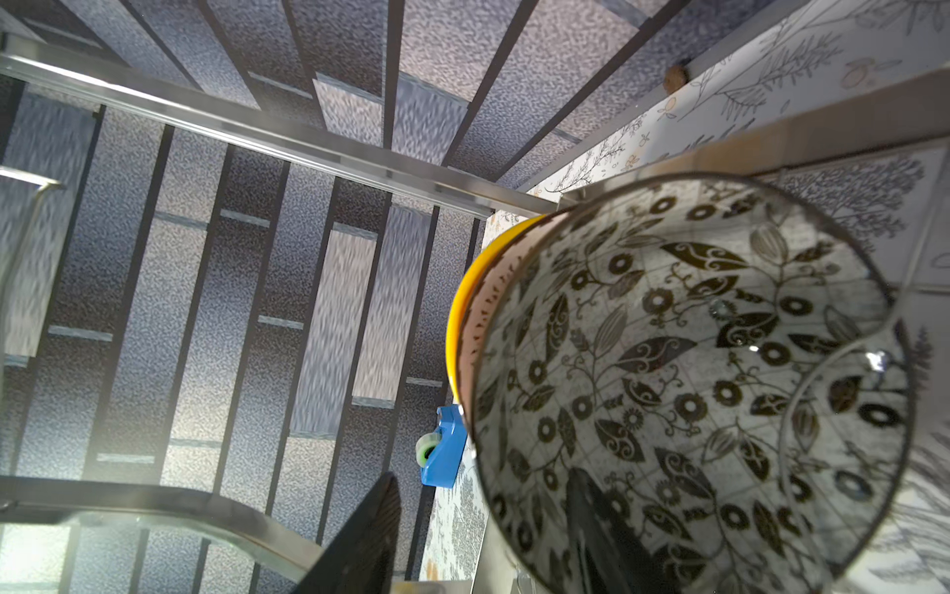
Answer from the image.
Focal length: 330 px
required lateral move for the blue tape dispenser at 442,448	Left.
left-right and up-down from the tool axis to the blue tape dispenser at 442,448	Left 59 mm, down 328 mm.
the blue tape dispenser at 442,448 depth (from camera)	507 mm.
